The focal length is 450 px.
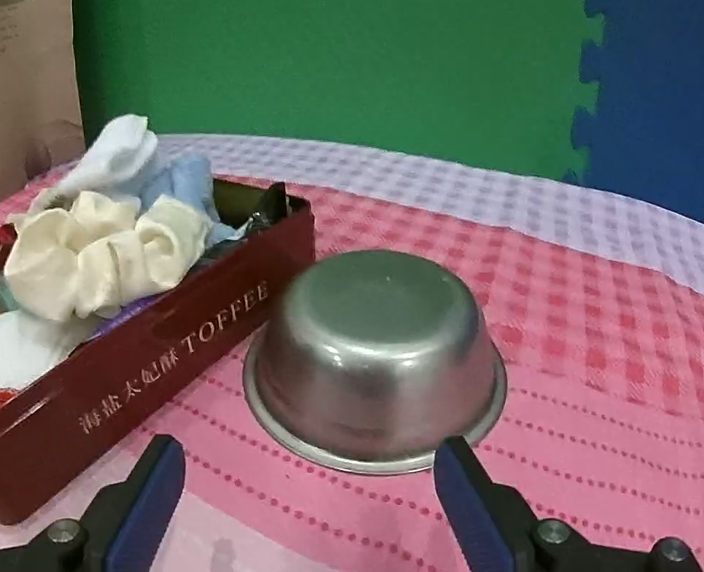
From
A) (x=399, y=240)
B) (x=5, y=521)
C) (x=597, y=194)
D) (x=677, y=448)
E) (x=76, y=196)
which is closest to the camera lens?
(x=5, y=521)

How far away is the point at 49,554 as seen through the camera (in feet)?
0.180

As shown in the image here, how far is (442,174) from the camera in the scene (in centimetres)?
45.0

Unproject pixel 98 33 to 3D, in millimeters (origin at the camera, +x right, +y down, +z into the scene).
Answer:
(-432, -457, 602)

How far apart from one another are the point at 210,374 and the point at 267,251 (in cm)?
6.9

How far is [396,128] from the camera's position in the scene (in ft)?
1.678

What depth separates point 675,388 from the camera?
7.94 inches

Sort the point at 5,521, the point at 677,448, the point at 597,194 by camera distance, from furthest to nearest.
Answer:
1. the point at 597,194
2. the point at 677,448
3. the point at 5,521

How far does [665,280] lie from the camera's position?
11.79 inches

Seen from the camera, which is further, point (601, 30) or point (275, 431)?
point (601, 30)

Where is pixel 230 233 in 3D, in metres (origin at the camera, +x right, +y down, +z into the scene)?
(-0.065, -0.029, 0.233)

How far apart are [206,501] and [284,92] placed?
0.519m

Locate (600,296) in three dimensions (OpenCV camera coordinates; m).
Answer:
(0.172, 0.005, 0.275)

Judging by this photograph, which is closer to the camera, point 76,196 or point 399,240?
point 76,196

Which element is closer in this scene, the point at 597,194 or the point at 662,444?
the point at 662,444

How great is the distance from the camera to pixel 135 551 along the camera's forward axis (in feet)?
0.229

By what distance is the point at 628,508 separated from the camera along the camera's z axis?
0.479 feet

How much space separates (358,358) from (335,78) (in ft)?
1.457

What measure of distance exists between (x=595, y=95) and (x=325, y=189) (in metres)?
0.312

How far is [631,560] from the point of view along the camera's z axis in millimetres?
64

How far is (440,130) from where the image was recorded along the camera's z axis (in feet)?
1.616

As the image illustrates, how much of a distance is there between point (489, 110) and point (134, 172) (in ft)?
1.264

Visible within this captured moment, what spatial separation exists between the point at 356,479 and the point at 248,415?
0.185 feet
